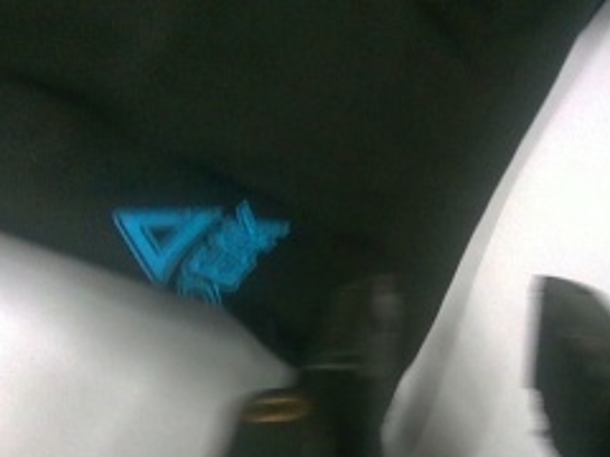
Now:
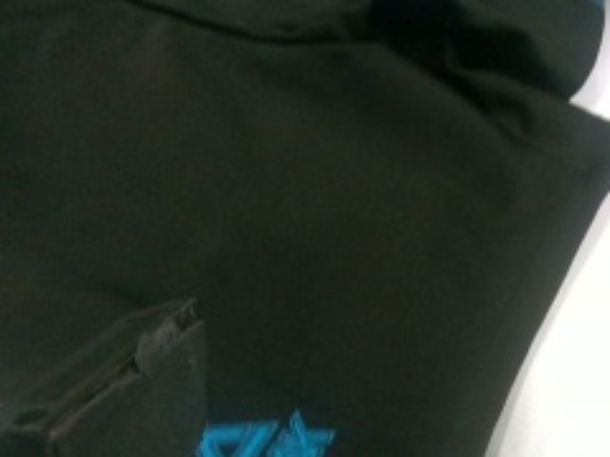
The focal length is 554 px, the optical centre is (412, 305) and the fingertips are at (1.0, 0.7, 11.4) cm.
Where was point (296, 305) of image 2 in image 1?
[244, 99]
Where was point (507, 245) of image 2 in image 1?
[487, 48]
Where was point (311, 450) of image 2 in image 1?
[260, 238]
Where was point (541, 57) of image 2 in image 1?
out of view
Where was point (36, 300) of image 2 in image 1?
out of view
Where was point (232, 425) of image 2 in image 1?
[165, 210]
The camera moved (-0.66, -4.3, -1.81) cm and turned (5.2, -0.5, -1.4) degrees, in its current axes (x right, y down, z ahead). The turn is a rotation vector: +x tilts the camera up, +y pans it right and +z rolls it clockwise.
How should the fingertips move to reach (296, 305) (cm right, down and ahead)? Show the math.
Same point in image 1: (244, 99)
Lens distortion: small
With the camera's turn undone = (244, 99) rotated by (-5.2, 0.5, 1.4) degrees = (258, 151)
Parallax in y = 151 - 305 = -154 px
Pixels from centre = 151 - 305 = -154 px
Depth = (focal length * move down - pixels from centre * move ahead) / parallax = (554 * (-4.3) - (-154) * (-1.81)) / (-154) = (-2382.2 - 278.74) / (-154) = -2660.94 / (-154) = 17.3 cm
Right of the camera = (x - centre x) * depth / focal length = (296 - 412) * 17.3 / 554 = -3.6 cm
Down from the camera = (y - centre y) * depth / focal length = (305 - 305) * 17.3 / 554 = 0.0 cm
From the fingertips = (right, down, depth) - fingertips = (-3.6, 0.0, 17.3) - (1.0, 0.7, 11.4) = (-4.6, -0.7, 5.9) cm
Between the fingers? no
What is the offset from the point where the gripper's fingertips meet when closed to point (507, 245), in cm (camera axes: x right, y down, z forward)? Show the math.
Same point in image 1: (487, 48)
Lens distortion: small
With the camera's turn undone = (487, 48) rotated by (-5.2, 0.5, 1.4) degrees = (495, 108)
Parallax in y = 108 - 245 = -137 px
Pixels from centre = 108 - 305 = -197 px
Depth = (focal length * move down - pixels from centre * move ahead) / parallax = (554 * (-4.3) - (-197) * (-1.81)) / (-137) = (-2382.2 - 356.57) / (-137) = -2738.77 / (-137) = 20.0 cm
Right of the camera = (x - centre x) * depth / focal length = (507 - 412) * 20.0 / 554 = 3.4 cm
Down from the camera = (y - centre y) * depth / focal length = (245 - 305) * 20.0 / 554 = -2.2 cm
From the fingertips = (right, down, depth) - fingertips = (3.4, -2.2, 20.0) - (1.0, 0.7, 11.4) = (2.4, -2.9, 8.6) cm
Between the fingers? no
